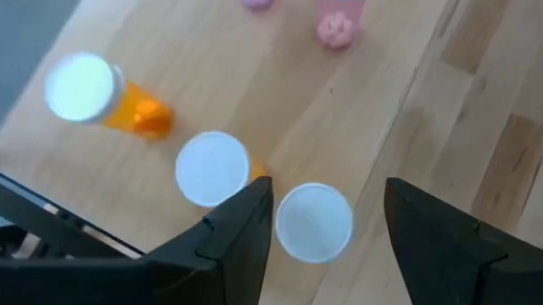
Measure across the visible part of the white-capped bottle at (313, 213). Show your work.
True size ≈ 2.6 cm
Opposite edges: (313, 182), (313, 262)
Apparent size = 262 − 182 = 80 px
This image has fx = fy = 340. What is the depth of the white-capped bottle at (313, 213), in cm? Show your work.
Distance from the camera = focal length × true size / apparent size = 340 × 2.6 / 80 = 11.1 cm
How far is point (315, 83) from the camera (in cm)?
18.6
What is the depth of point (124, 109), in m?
0.14
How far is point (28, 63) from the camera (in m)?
1.27
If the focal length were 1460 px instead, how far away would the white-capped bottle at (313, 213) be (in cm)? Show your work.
Distance from the camera = focal length × true size / apparent size = 1460 × 2.6 / 80 = 47.5 cm
